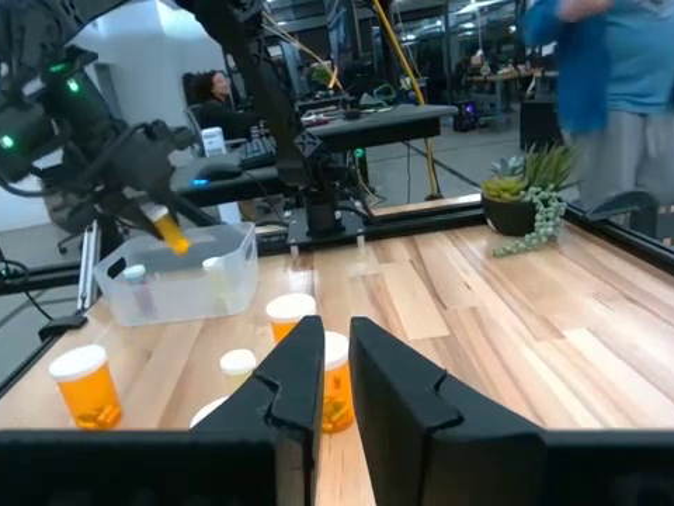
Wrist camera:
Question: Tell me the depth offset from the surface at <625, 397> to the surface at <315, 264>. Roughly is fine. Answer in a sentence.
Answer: From the viewpoint, the surface at <315, 264> is farther than the surface at <625, 397> by approximately 13 inches.

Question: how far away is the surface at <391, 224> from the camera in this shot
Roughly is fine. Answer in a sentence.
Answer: The distance from the camera to the surface at <391, 224> comes out to 31 inches.

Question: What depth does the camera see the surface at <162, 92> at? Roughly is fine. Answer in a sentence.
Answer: The distance between the lens and the surface at <162, 92> is 167 inches.

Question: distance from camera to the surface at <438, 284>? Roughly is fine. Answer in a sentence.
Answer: The distance from the camera to the surface at <438, 284> comes out to 23 inches.

